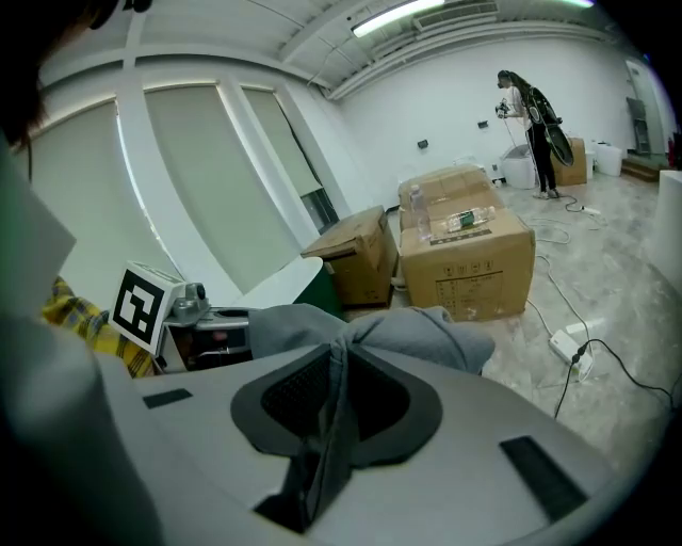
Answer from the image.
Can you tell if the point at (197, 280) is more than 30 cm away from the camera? Yep
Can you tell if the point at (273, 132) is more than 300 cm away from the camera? Nope
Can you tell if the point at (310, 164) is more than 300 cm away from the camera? Nope
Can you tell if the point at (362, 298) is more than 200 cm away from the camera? Nope
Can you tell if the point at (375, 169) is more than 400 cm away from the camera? Nope
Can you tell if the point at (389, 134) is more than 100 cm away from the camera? Yep
